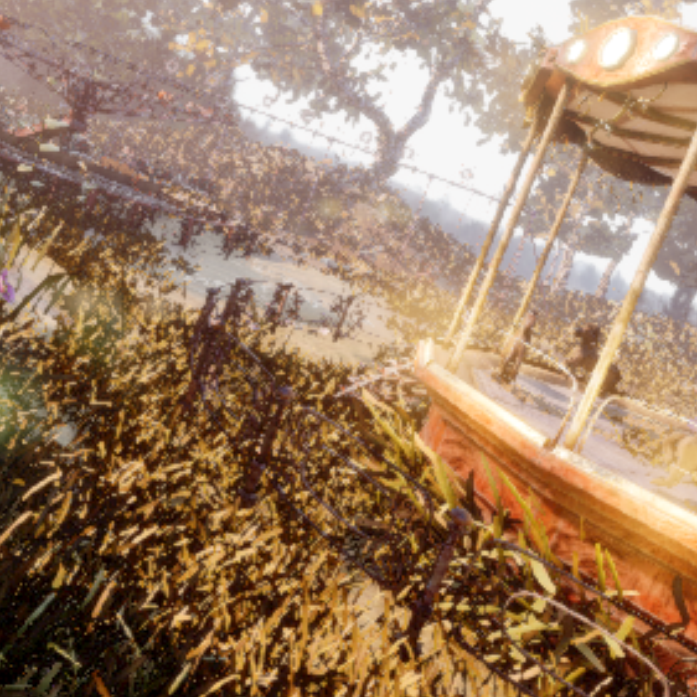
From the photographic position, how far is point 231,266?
21.9m

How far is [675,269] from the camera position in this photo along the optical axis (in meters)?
74.3

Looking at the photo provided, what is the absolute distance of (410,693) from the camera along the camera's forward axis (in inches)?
213

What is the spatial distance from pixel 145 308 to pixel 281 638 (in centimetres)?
819

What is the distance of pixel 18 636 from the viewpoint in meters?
3.01

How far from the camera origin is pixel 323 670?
5.81 meters

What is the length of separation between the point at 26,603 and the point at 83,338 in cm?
603

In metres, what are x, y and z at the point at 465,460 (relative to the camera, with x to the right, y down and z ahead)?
(1.12, 1.07, 8.47)

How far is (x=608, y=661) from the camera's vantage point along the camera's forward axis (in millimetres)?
6859

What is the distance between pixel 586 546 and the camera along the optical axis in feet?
23.6

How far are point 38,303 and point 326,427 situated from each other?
13.6ft

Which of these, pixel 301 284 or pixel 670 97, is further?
pixel 301 284

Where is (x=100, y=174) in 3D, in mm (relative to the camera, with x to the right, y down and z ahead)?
(-7357, -5159, 22186)

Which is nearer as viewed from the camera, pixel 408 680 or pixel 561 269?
pixel 408 680

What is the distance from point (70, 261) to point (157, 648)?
9.79 metres

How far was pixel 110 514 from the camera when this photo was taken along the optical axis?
489 cm

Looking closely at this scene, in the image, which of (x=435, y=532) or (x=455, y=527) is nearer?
(x=455, y=527)

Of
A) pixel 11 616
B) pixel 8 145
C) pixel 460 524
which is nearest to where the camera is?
pixel 11 616

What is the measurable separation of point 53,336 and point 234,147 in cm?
5307

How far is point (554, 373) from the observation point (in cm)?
1311

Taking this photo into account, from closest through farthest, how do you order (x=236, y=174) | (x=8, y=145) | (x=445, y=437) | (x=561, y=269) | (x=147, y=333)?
(x=445, y=437) → (x=147, y=333) → (x=8, y=145) → (x=236, y=174) → (x=561, y=269)

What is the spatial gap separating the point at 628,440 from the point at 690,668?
10.1ft

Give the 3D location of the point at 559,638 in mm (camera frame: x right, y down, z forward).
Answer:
(1589, 2212, 6820)
